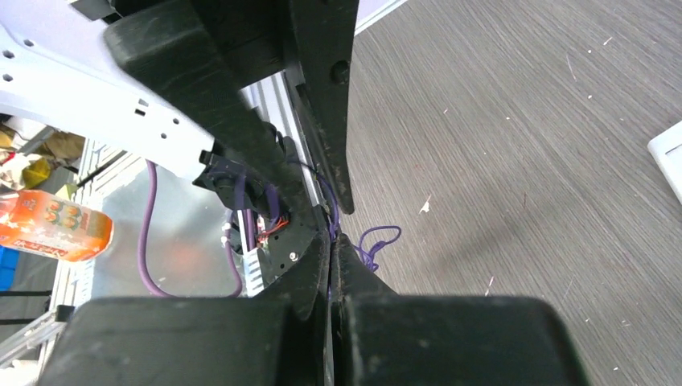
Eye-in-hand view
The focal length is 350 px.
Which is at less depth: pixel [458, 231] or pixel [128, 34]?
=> pixel [128, 34]
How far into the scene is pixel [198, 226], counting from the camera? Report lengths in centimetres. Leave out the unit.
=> 53.7
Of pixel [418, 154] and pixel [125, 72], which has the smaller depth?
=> pixel [125, 72]
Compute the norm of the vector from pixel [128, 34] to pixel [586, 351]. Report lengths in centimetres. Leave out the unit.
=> 33.6
